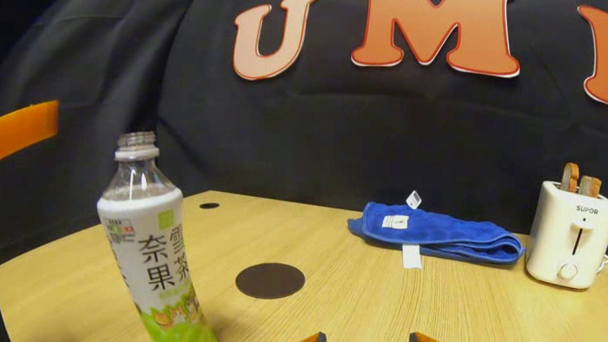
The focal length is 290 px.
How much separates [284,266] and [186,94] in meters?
0.830

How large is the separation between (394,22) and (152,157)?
23.74 inches

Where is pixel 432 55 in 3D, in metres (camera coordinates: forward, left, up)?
(0.498, -0.247, 0.292)

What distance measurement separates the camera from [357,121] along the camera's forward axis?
611 millimetres

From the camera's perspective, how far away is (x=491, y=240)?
0.358 m

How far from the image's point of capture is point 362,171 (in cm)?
62.5

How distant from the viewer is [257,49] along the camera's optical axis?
732 millimetres

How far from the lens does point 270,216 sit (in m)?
0.626

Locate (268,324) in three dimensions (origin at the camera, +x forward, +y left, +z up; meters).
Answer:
(0.236, 0.043, -0.167)

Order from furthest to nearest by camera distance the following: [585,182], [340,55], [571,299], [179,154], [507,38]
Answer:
[179,154], [340,55], [507,38], [585,182], [571,299]

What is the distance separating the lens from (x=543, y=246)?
26.9 centimetres

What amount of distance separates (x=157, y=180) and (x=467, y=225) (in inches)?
19.58

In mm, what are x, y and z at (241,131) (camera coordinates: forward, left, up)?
(795, 186, 134)

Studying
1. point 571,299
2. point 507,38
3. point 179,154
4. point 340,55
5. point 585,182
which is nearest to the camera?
point 571,299

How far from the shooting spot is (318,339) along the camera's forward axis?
0.400 ft

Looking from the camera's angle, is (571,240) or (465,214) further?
(465,214)

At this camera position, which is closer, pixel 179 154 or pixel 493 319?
pixel 493 319

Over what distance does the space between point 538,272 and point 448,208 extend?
276 mm

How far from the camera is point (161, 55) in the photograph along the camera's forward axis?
0.886 metres

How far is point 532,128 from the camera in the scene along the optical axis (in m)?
0.405

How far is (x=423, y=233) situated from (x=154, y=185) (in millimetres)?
434

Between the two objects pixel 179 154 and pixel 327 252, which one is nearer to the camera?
pixel 327 252

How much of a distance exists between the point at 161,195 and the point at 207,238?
0.375 metres
